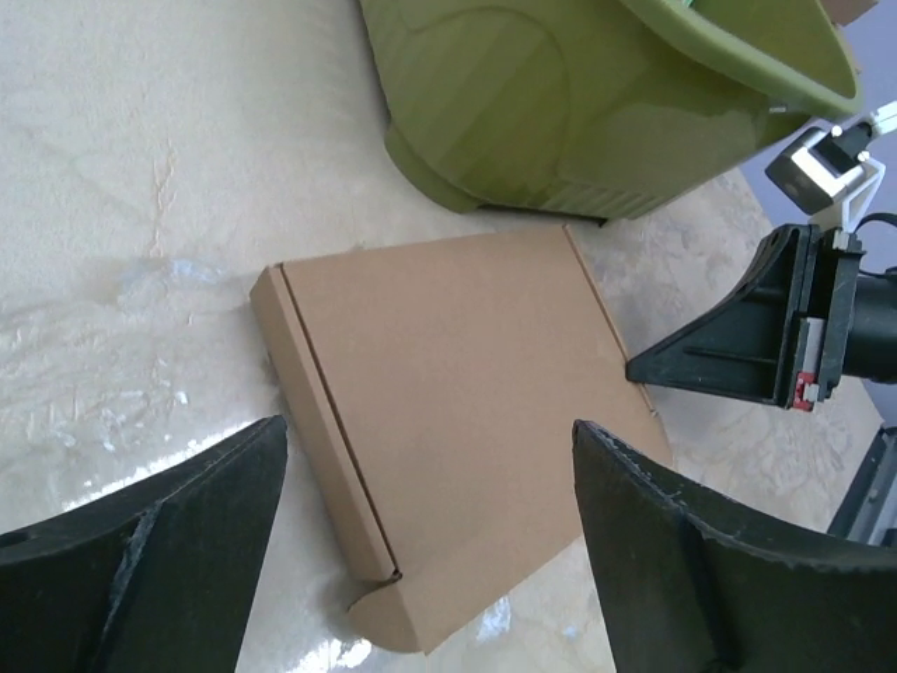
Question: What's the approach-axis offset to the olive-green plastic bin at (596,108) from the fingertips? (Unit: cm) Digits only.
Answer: 17

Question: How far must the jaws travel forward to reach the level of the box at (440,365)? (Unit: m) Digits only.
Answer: 0.08

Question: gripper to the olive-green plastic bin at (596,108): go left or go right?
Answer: right

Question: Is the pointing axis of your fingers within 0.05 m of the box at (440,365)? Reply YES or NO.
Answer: NO

